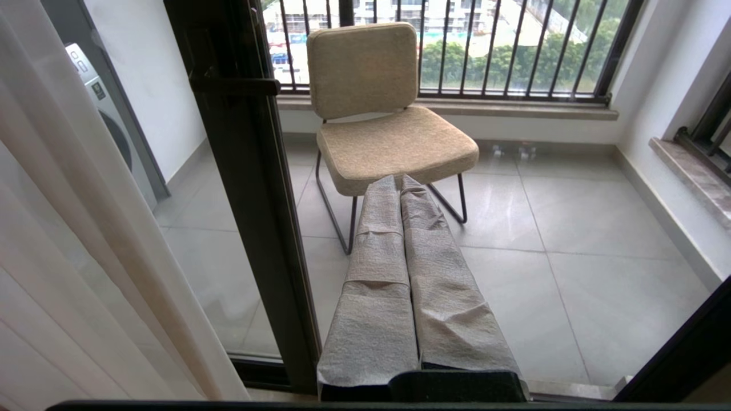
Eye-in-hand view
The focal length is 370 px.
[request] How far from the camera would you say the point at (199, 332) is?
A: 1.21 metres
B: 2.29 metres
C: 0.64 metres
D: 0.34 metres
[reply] C
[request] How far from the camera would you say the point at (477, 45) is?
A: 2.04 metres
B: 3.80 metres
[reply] A
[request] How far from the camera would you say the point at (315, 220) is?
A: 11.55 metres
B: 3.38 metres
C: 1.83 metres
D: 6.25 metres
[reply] C
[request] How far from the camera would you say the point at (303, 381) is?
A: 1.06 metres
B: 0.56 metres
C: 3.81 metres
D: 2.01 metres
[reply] A
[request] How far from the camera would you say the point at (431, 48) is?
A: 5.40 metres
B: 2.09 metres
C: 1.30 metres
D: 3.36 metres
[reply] B
